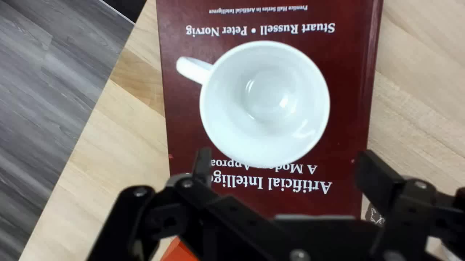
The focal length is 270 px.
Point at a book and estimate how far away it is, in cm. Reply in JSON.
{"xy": [328, 27], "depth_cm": 22.8}
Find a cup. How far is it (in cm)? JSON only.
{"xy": [265, 93], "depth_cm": 24.6}
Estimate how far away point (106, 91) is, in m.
0.316
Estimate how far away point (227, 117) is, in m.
0.203
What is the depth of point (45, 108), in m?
1.358
